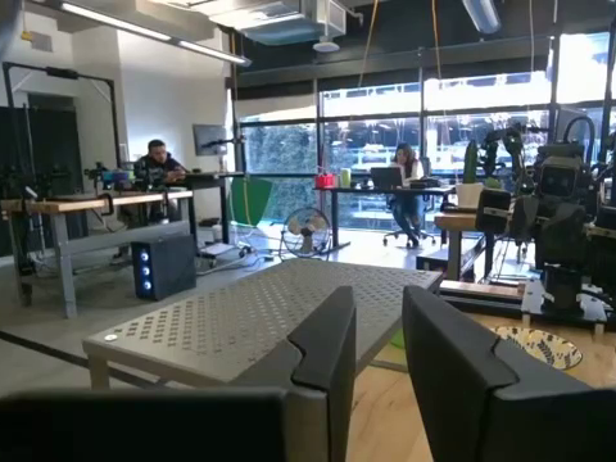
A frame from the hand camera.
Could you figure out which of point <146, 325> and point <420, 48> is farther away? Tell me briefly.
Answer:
Between point <146, 325> and point <420, 48>, the one lying at greater depth is point <420, 48>.
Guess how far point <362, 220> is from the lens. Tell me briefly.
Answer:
The depth of point <362, 220> is 4.80 m.
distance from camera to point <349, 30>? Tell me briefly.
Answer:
Point <349, 30> sits 4.43 m from the camera.
